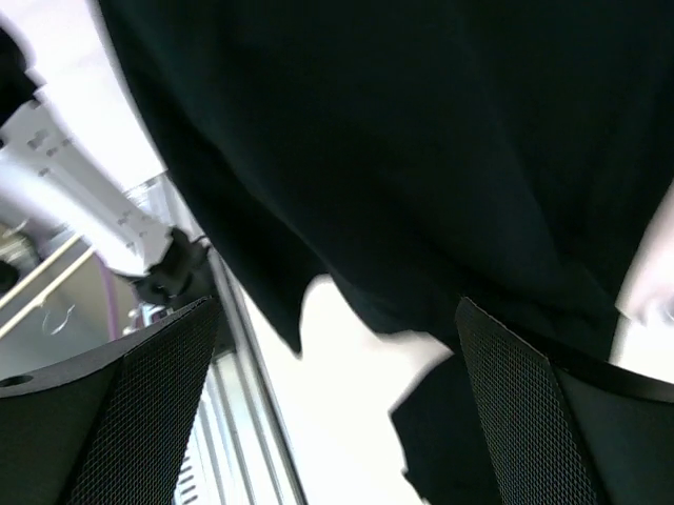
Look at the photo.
What's the range from the camera to the spot at pixel (119, 326)?
[A] 61 cm
[B] 101 cm
-> [A] 61 cm
Which has the lower depth value, the spot at pixel (253, 456) or the spot at pixel (149, 184)?
[A] the spot at pixel (253, 456)
[B] the spot at pixel (149, 184)
-> [A] the spot at pixel (253, 456)
Distance of the spot at pixel (77, 432) from the lens?
[A] 7 cm
[B] 4 cm
-> [A] 7 cm
I'd like the distance from the camera to the spot at pixel (457, 383).
[A] 91 cm
[B] 192 cm
[C] 43 cm
-> [C] 43 cm
Find the distance between the spot at pixel (626, 293) and the spot at pixel (119, 326).
[A] 140 cm
[B] 66 cm
[C] 296 cm
[D] 627 cm
-> [B] 66 cm
If I'm looking through this camera, how far away is the spot at pixel (159, 261)?
[A] 12 cm
[B] 47 cm
[C] 93 cm
[D] 23 cm
-> [B] 47 cm
Estimate, in the real 3D scene, the distance from the spot at pixel (457, 383) to the spot at pixel (253, 456).
[A] 104 cm
[B] 50 cm
[C] 24 cm
[D] 215 cm
-> [C] 24 cm
Find the depth of the spot at pixel (626, 293).
[A] 152 cm
[B] 282 cm
[C] 82 cm
[D] 44 cm
-> [D] 44 cm
